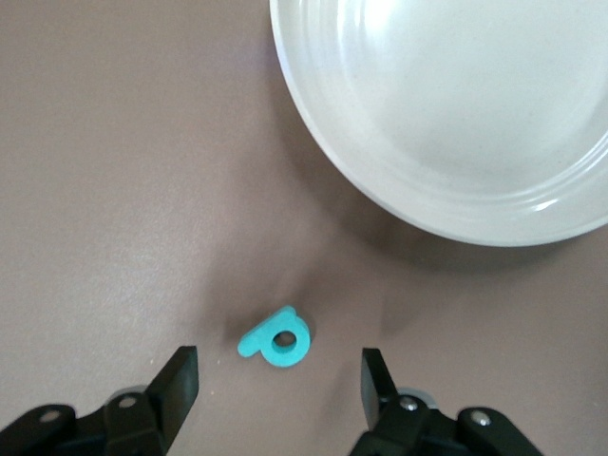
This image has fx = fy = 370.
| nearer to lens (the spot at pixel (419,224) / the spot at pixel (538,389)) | spot at pixel (419,224) |
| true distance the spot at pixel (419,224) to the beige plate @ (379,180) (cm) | 2.5 |
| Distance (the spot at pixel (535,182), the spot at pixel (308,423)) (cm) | 16.1 |
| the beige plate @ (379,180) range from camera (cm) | 15.7 |
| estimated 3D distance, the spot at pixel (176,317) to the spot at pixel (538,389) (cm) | 18.8 |
